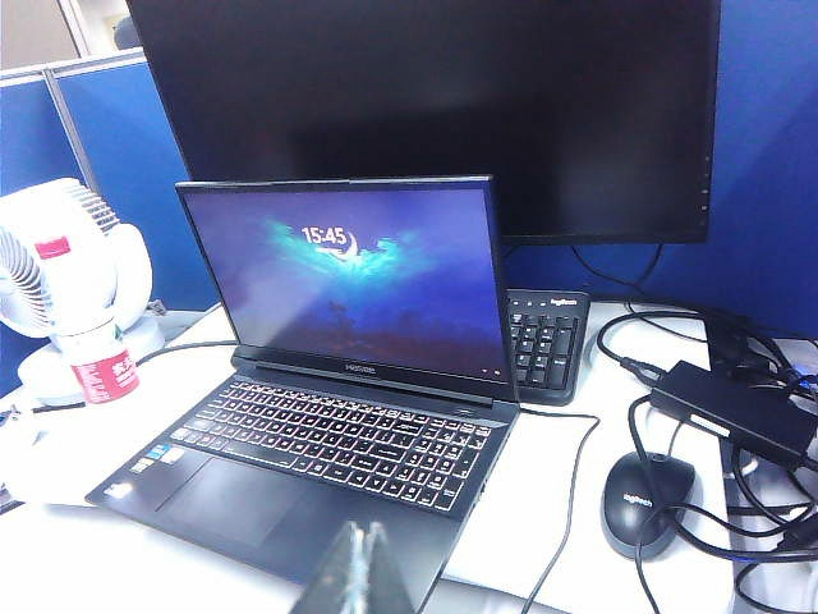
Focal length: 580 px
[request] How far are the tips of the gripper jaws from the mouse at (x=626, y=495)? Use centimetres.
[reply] About 39.6 centimeters.
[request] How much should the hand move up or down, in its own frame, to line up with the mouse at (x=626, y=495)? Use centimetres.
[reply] 27.0 centimeters down.
